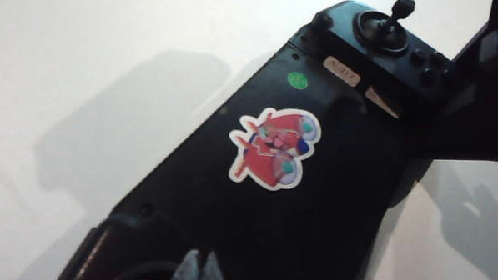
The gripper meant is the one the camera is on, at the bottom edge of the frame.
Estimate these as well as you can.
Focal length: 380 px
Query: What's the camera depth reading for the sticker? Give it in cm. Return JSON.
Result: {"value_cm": 15.1}
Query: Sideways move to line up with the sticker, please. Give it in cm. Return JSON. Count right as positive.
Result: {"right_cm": 2.3}
